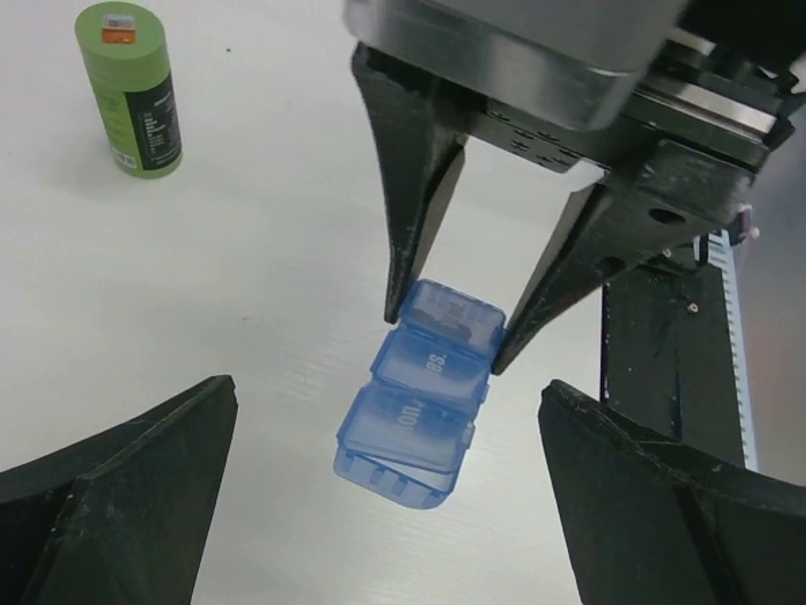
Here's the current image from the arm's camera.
What's the distance from the claw tips to the green pill bottle at (119, 34)? Give it in inches. -> Roughly 11.6 inches
What's the distance from the claw tips to the blue pill box at (417, 362)? Give it in inches. -> Roughly 1.5 inches
